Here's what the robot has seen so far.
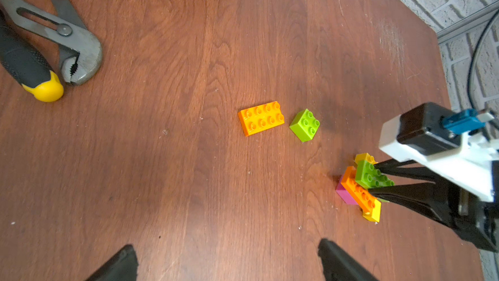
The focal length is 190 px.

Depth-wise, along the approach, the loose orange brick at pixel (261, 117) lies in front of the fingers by 184 millimetres.
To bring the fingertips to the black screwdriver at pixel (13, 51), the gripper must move 172 millimetres left, 79 millimetres up and 103 millimetres forward.
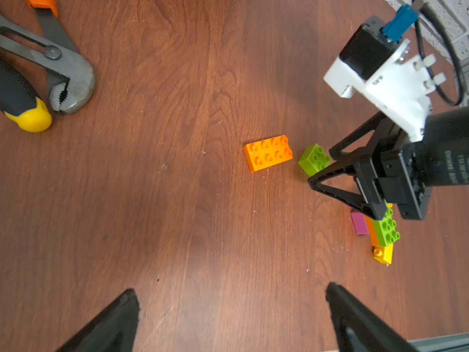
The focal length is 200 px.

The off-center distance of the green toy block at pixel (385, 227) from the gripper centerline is 221 millimetres right.
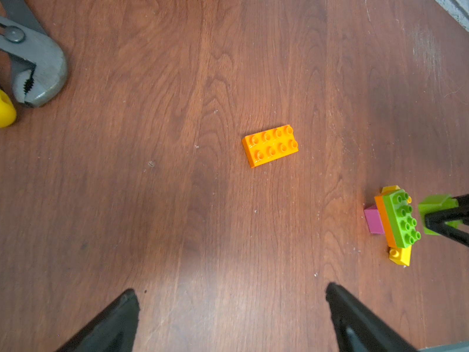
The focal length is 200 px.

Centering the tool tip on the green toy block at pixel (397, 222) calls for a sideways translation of 211 millimetres right.
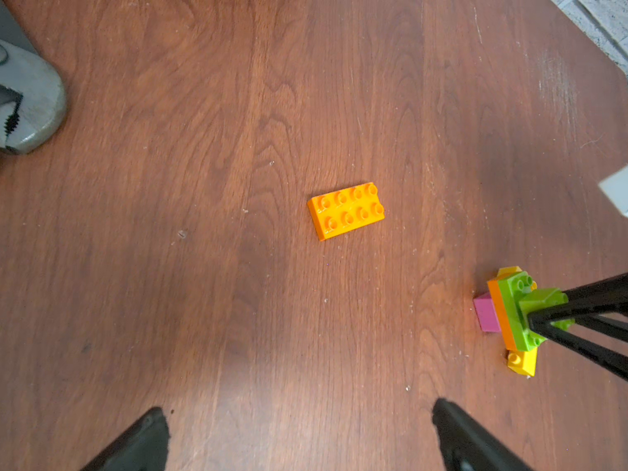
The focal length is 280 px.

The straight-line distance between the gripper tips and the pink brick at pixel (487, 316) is 264 millimetres.
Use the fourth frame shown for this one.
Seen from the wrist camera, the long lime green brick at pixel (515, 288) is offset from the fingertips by 204 millimetres right.
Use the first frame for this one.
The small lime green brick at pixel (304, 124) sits 274 millimetres from the camera.
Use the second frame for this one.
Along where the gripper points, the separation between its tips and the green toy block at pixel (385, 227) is 168 millimetres.
